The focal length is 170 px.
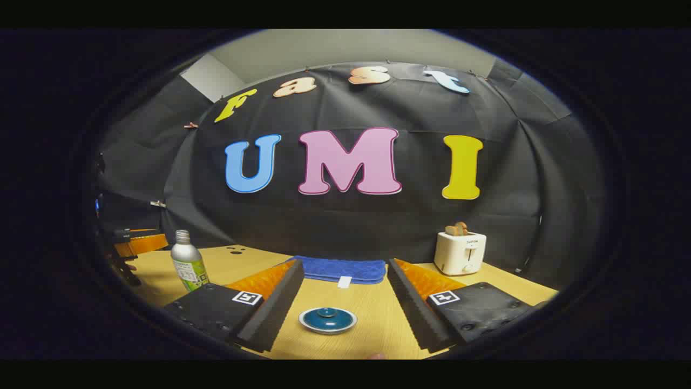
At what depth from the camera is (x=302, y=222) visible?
0.607 metres

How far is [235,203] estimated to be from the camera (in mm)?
666

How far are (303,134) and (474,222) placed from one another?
753mm

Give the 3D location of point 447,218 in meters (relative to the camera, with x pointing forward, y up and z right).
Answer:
(0.494, -0.042, 0.359)

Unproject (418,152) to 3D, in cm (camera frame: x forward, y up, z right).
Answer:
(48.6, 21.4, 24.8)

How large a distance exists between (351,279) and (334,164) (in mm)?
425

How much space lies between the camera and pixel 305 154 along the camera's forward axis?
566 mm

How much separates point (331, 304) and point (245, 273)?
318 mm

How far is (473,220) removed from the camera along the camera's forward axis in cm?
45.8

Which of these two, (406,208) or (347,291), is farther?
(406,208)

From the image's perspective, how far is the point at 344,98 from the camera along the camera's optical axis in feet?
1.647

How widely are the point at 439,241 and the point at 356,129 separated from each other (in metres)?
0.529

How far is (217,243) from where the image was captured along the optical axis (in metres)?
0.677

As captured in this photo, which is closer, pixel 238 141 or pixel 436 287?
pixel 436 287

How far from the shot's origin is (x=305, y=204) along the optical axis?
1.949 ft

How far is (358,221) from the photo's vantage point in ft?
1.852

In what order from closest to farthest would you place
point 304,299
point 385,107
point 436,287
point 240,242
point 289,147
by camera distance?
point 436,287 → point 304,299 → point 385,107 → point 289,147 → point 240,242

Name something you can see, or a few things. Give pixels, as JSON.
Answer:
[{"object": "teacup lid", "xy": [327, 319]}, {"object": "bottle", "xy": [188, 261]}]
